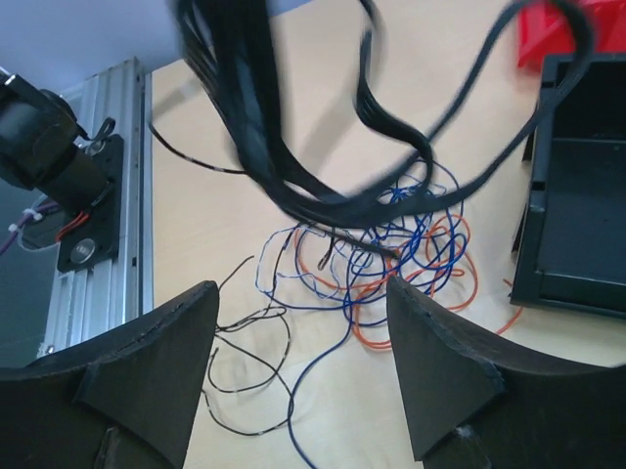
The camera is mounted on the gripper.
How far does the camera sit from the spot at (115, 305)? About 37.2 centimetres.
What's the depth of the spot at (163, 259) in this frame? 39.0 centimetres or so.
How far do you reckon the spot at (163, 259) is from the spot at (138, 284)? I'd say 3.4 centimetres.
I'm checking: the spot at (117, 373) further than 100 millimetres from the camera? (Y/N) N.
